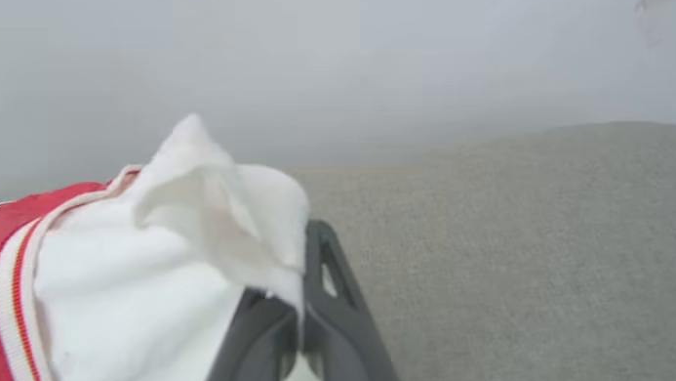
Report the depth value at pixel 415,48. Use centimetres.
51.5 centimeters.
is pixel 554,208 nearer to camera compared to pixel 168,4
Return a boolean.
True
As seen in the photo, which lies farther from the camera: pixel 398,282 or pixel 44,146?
Pixel 44,146.
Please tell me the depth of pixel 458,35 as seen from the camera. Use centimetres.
50.8 centimeters.
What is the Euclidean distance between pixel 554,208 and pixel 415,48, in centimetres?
24.5 centimeters.
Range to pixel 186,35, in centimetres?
48.7 centimeters.
